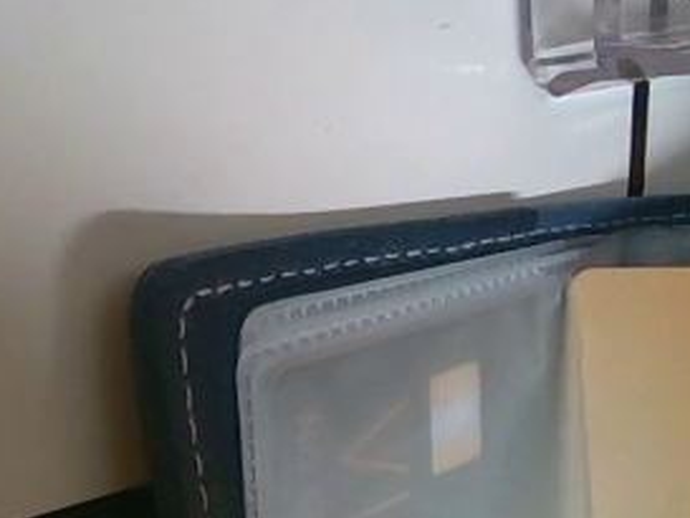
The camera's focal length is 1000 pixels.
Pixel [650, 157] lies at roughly 14 cm from the camera.
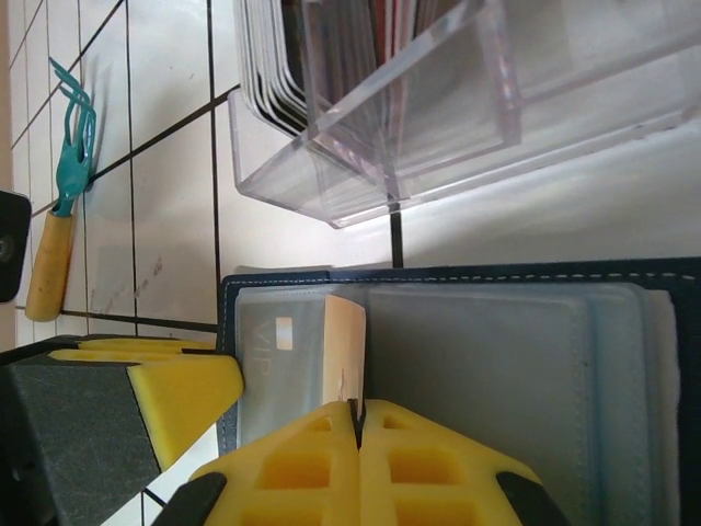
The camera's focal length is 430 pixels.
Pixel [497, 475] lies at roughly 6 cm from the camera.
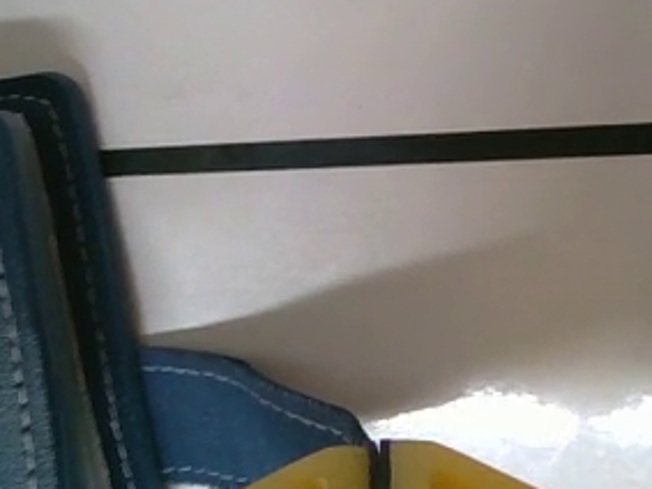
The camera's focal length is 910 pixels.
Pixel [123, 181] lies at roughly 13 cm from the camera.
